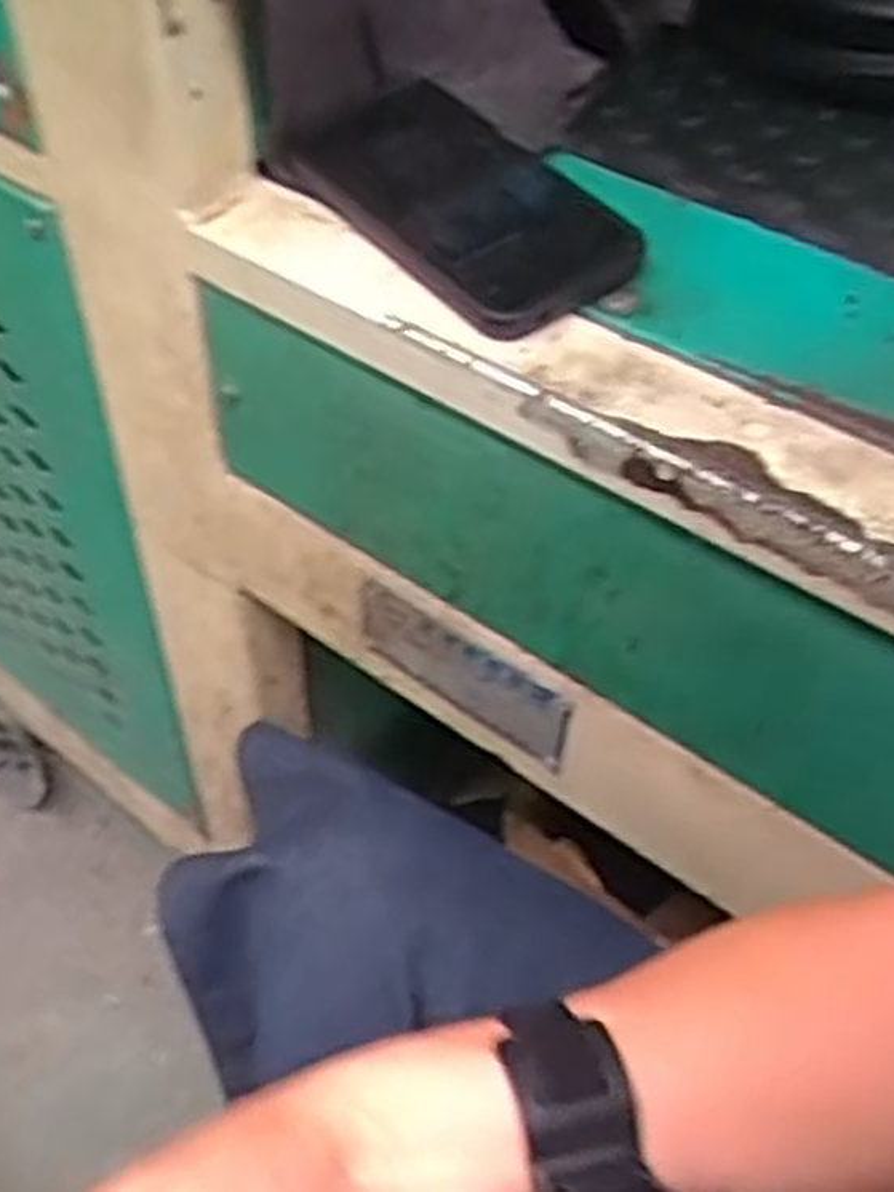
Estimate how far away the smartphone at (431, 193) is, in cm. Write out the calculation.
Opposite edges: (335, 118), (589, 305)
Actual size parallel to the image plane ≈ 13.9 cm
Size in pixels = sqrt((589 - 335)^2 + (305 - 118)^2) = 315 px
Focal length ≈ 1210 px
Depth = focal length * actual size / size in pixels = 1210 * 13.9 / 315 = 53.4 cm
